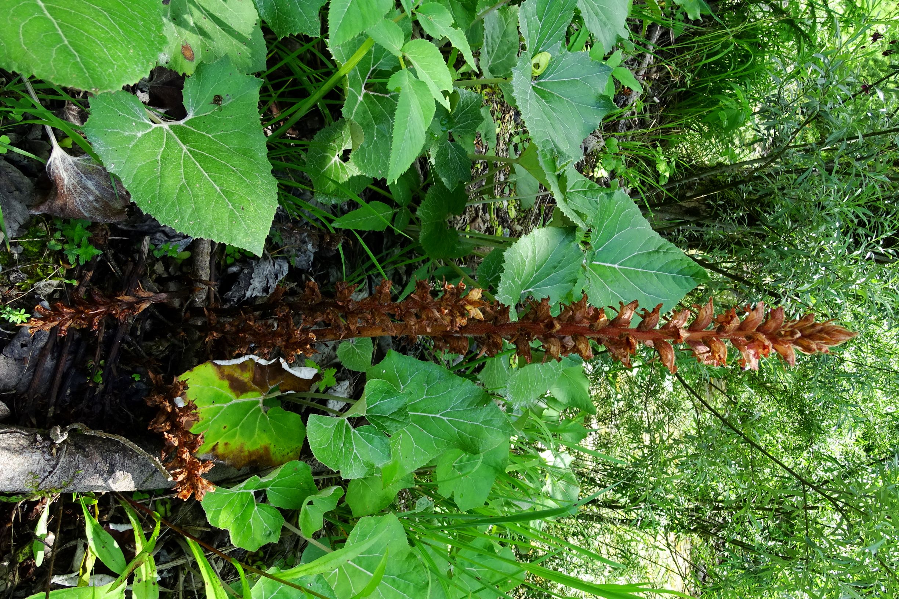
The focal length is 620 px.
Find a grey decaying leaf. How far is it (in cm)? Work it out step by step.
Position in the image: (82, 190)
Edges: (47, 173), (126, 211)
Apparent span = sqrt((126 - 47)^2 + (211 - 173)^2) = 88 px
True span: about 6.7 cm
Distance from the camera = focal length * true span / apparent span = 620 * 6.7 / 88 = 47.2 cm
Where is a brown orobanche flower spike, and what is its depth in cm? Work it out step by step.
Position in the image: (488, 325)
Edges: (41, 312), (847, 337)
Apparent span = sqrt((847 - 41)^2 + (337 - 312)^2) = 806 px
True span: about 58.2 cm
Distance from the camera = focal length * true span / apparent span = 620 * 58.2 / 806 = 44.8 cm
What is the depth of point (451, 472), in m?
0.660
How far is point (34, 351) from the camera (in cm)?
47.7
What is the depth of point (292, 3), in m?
0.446
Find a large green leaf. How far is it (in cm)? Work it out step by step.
Position in the image: (193, 158)
Edges: (100, 94), (274, 211)
Apparent span = sqrt((274 - 100)^2 + (211 - 94)^2) = 210 px
True span: about 14.2 cm
Distance from the camera = focal length * true span / apparent span = 620 * 14.2 / 210 = 41.9 cm
